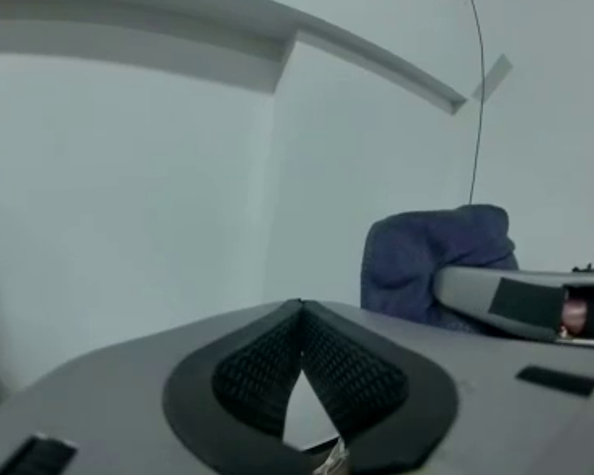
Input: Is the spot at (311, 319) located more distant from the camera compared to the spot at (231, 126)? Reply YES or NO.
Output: NO.
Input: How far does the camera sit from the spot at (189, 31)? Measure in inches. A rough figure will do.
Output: 16 in.
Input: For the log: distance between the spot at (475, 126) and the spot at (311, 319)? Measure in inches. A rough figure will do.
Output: 38 in.
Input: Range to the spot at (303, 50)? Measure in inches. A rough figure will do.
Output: 18 in.
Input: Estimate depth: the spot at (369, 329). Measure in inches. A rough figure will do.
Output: 3 in.
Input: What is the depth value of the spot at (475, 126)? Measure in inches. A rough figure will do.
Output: 27 in.
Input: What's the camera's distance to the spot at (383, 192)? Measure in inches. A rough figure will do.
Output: 26 in.
